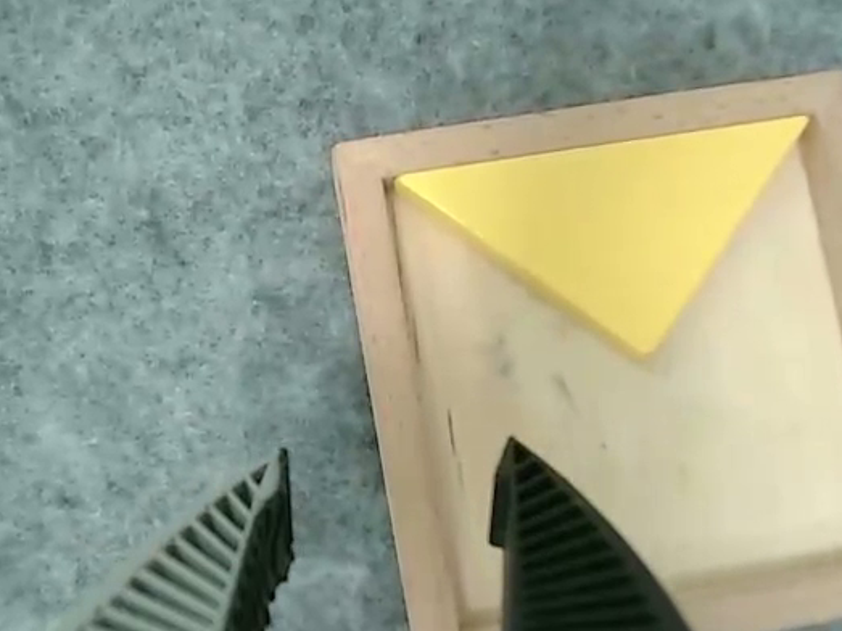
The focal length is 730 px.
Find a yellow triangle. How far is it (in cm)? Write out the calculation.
Location: (609, 221)
Edge pixels: (600, 146), (630, 349)
Apparent size = sqrt((630 - 600)^2 + (349 - 146)^2) = 205 px
True size: about 4.7 cm
Depth = focal length * true size / apparent size = 730 * 4.7 / 205 = 16.7 cm
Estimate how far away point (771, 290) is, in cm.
17.1
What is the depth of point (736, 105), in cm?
16.8
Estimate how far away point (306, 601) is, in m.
0.16
